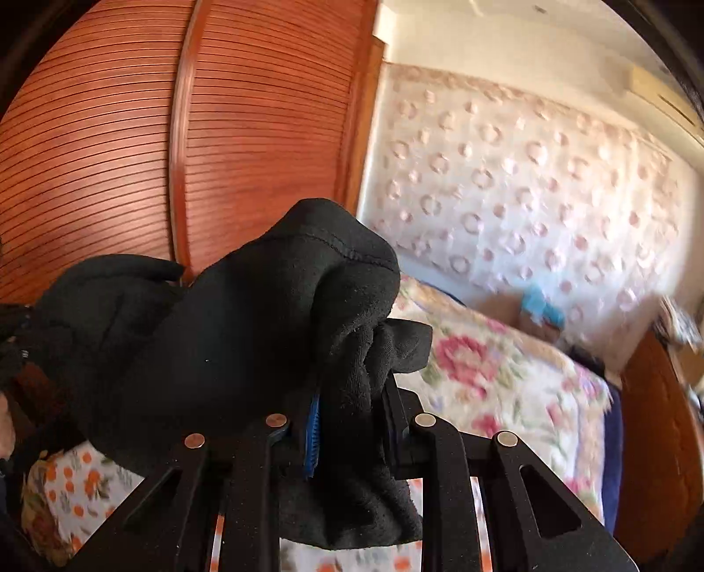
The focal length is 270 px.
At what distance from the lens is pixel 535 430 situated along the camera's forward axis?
1.986 ft

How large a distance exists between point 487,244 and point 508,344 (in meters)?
0.809

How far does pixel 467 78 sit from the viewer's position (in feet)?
3.826

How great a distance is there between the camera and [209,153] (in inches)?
22.99

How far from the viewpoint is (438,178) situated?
1.567m

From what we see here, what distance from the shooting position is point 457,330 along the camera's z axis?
1.001 meters

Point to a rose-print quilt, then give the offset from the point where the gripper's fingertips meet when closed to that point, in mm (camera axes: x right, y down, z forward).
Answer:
(506, 379), offset (527, 227, 658)

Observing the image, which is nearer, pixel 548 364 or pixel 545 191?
pixel 548 364

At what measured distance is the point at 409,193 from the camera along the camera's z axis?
1.722 m

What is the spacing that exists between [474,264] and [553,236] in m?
0.559

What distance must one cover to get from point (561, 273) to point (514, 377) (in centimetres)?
95.0

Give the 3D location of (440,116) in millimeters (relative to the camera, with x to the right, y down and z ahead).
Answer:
(575, -1166, 1384)

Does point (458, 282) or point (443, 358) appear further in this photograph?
point (458, 282)

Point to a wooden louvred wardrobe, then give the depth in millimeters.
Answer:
(176, 132), 486 millimeters

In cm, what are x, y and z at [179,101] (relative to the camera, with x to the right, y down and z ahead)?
(-42.4, -49.8, 44.6)

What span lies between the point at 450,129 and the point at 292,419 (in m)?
1.831

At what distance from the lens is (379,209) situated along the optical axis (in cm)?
190.6

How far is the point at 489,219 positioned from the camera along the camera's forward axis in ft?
4.795

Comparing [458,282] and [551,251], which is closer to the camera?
[551,251]
